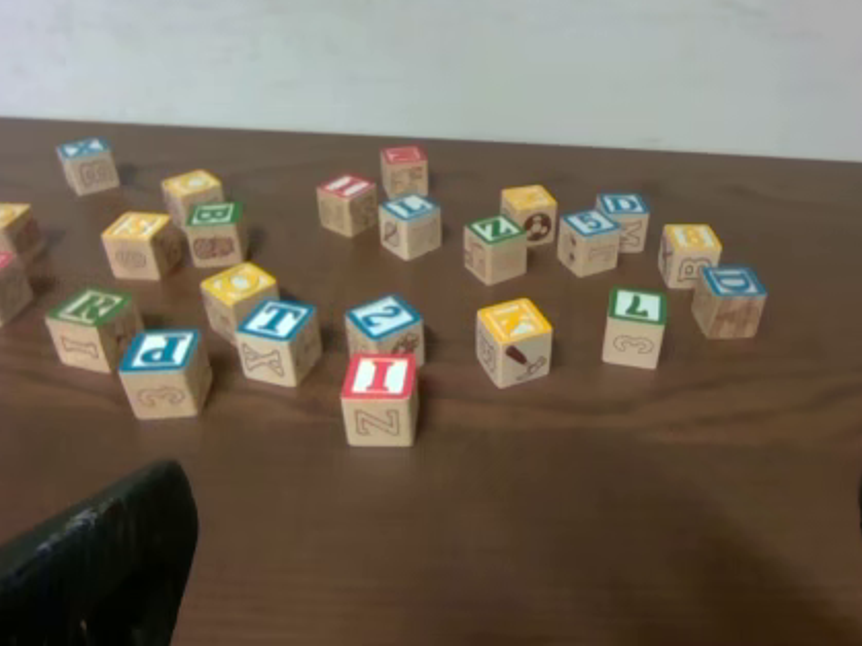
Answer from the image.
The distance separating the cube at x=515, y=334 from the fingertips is 9.2 in.
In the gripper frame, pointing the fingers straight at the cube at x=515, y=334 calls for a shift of 0.2 in to the left and 3.7 in down.
